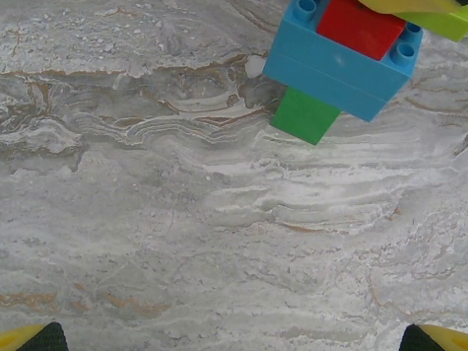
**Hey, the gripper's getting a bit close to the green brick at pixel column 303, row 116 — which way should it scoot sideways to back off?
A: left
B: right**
A

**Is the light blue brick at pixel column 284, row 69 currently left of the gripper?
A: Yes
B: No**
B

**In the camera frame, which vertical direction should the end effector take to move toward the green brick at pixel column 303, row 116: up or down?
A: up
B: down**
A

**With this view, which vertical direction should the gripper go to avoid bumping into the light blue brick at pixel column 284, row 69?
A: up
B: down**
B

